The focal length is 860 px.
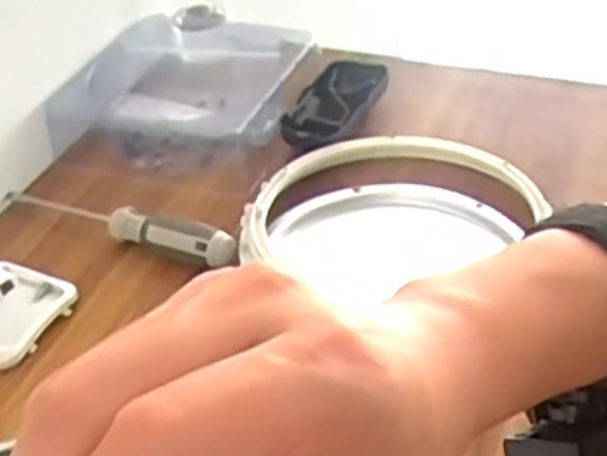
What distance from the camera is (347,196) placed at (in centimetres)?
60.9

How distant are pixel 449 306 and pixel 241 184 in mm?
379

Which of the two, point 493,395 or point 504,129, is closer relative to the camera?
point 493,395

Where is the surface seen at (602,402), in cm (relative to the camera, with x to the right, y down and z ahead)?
(10.5, 6.2, 29.9)

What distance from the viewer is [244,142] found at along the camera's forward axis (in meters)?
0.66

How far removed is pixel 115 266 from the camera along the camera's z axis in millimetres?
583

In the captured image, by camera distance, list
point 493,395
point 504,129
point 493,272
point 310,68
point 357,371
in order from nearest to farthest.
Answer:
point 357,371 < point 493,395 < point 493,272 < point 504,129 < point 310,68

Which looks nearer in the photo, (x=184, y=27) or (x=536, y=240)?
(x=536, y=240)

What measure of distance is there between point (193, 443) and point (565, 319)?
0.472 feet

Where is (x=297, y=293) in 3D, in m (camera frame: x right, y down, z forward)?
(-0.001, 0.015, 0.197)

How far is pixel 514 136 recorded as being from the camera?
666 millimetres

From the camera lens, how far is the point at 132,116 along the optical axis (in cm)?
72.0

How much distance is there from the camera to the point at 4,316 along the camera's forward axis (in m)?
0.54

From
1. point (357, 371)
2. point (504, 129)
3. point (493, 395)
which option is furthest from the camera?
point (504, 129)

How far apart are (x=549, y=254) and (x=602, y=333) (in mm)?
31

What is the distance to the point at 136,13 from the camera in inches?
30.06

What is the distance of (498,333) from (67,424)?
13.6cm

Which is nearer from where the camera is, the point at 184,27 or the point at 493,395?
the point at 493,395

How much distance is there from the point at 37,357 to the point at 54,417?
372 millimetres

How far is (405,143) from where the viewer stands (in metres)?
0.63

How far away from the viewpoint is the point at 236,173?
629 mm

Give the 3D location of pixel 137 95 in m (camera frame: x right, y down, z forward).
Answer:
(-0.139, -0.112, 0.731)

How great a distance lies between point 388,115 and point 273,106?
4.01 inches
